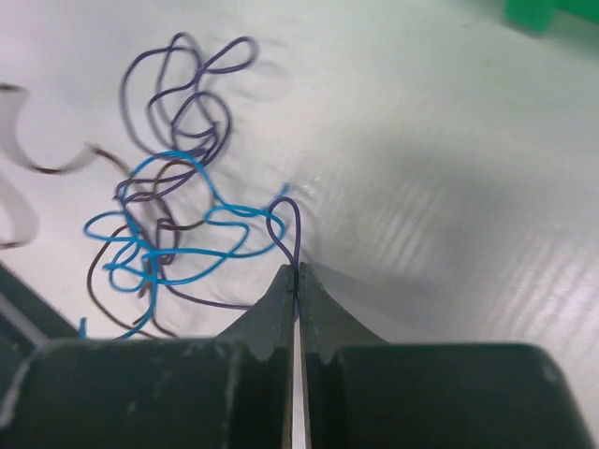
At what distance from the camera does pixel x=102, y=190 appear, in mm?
I'd say 205 mm.
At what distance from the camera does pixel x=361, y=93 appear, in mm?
I'd say 148 mm.
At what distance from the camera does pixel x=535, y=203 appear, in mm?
I'd say 121 mm.
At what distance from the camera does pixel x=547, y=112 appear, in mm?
I'd say 122 mm.
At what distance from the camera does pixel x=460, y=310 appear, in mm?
I'd say 129 mm.
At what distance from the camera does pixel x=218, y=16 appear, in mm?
I'd say 178 mm.
